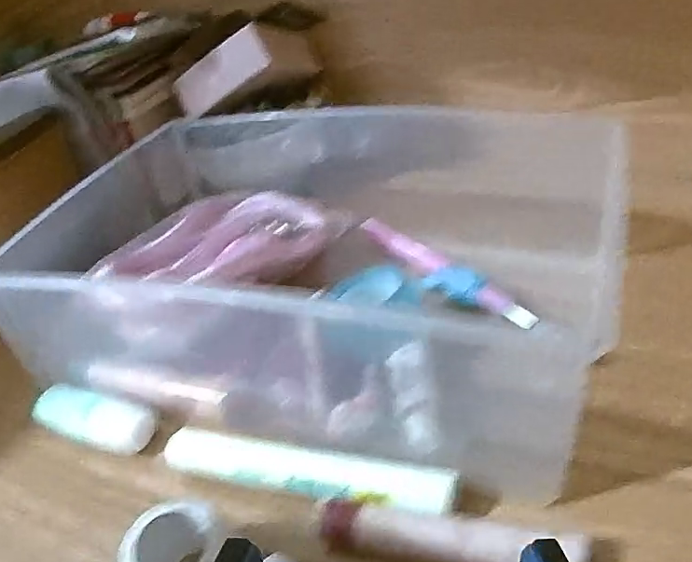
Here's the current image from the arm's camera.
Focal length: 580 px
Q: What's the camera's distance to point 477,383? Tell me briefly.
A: 0.148 m.
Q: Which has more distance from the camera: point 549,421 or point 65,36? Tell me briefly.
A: Point 65,36 is the farther one.
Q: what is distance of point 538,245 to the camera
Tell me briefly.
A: 0.287 m, roughly.
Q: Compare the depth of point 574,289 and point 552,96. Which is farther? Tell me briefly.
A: Point 552,96 is the more distant one.
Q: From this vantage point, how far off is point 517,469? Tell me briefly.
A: About 0.165 m from the camera.
